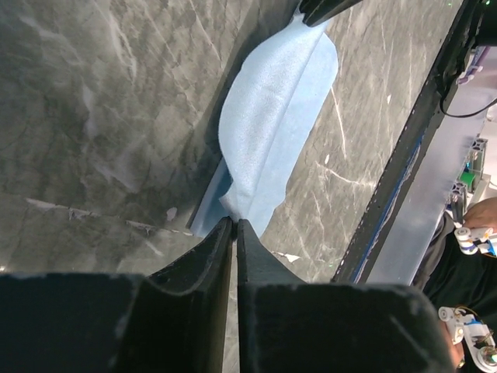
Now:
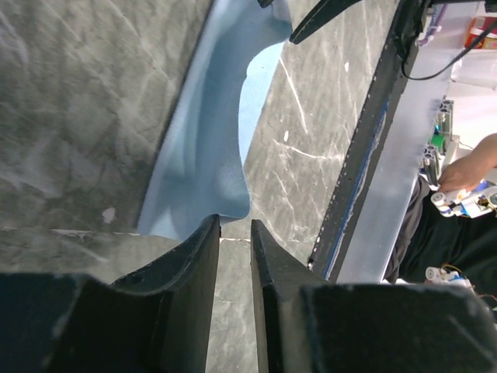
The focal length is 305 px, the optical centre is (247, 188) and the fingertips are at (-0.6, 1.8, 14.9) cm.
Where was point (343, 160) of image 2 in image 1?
[375, 187]
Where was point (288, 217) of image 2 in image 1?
[318, 237]
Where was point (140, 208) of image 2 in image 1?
[196, 211]
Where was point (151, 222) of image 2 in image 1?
[202, 225]
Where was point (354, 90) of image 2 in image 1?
[393, 121]
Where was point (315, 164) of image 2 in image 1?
[349, 188]
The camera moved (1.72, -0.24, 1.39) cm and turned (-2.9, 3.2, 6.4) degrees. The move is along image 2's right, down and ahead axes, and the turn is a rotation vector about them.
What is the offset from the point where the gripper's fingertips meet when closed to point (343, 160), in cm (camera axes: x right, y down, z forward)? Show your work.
In image 1: (375, 187)
Lens distortion: small
Without the rotation = (375, 187) rotated by (2.9, -3.2, -6.4) degrees = (354, 159)
Disparity in x = 354 - 343 = 11 px
Pixels from centre = 354 - 247 = 107 px
Depth = (focal length * move right - pixels from centre * move ahead) / disparity = (305 * 1.72 - 107 * 1.39) / 11 = (524.6 - 148.73) / 11 = 375.87 / 11 = 34.2 cm
Right of the camera = (x - centre x) * depth / focal length = (343 - 247) * 34.2 / 305 = 10.8 cm
Down from the camera = (y - centre y) * depth / focal length = (160 - 188) * 34.2 / 305 = -3.1 cm
From the fingertips = (right, down, depth) - fingertips = (10.8, -3.1, 34.2) - (-0.6, 1.8, 14.9) = (11.4, -4.9, 19.3) cm
Between the fingers? no
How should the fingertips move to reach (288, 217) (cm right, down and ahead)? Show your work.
In image 1: (318, 237)
Lens distortion: small
Without the rotation = (318, 237) rotated by (2.9, -3.2, -6.4) degrees = (304, 214)
Disparity in x = 304 - 288 = 16 px
Pixels from centre = 304 - 247 = 57 px
Depth = (focal length * move right - pixels from centre * move ahead) / disparity = (305 * 1.72 - 57 * 1.39) / 16 = (524.6 - 79.23) / 16 = 445.37 / 16 = 27.8 cm
Right of the camera = (x - centre x) * depth / focal length = (288 - 247) * 27.8 / 305 = 3.7 cm
Down from the camera = (y - centre y) * depth / focal length = (217 - 188) * 27.8 / 305 = 2.6 cm
From the fingertips = (right, down, depth) - fingertips = (3.7, 2.6, 27.8) - (-0.6, 1.8, 14.9) = (4.3, 0.8, 12.9) cm
Between the fingers? no
